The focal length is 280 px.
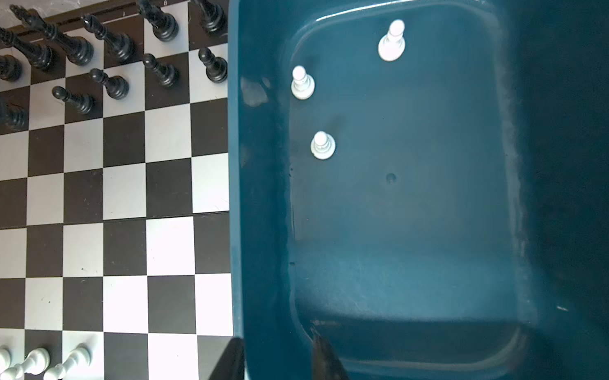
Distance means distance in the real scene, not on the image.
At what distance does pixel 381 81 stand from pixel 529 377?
0.568 ft

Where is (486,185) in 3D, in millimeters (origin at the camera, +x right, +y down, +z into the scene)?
(105, -3, 174)

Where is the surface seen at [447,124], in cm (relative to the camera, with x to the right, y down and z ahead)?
(8.6, -3.7, 17.9)

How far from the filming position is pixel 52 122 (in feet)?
0.650

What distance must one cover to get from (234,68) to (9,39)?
187 mm

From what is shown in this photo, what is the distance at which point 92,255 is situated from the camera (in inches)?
7.24

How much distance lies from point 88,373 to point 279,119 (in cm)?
21.2

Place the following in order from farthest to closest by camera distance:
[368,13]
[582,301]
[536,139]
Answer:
[368,13]
[536,139]
[582,301]

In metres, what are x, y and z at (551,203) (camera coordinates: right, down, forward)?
(0.125, 0.007, 0.155)

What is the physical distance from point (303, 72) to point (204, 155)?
81mm

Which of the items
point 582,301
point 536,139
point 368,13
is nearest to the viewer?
point 582,301

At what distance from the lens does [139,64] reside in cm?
19.3

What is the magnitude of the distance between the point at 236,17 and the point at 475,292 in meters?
0.192

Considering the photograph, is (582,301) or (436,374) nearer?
(582,301)

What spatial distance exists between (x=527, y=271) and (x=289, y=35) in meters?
0.195

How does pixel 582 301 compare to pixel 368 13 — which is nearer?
pixel 582 301

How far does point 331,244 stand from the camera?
0.594ft

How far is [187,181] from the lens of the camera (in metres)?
0.180

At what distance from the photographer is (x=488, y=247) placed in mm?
171

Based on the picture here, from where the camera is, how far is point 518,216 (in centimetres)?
16.9

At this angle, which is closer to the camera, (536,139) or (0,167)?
(536,139)

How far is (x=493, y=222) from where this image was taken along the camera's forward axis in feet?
0.563

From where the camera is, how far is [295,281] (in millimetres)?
181
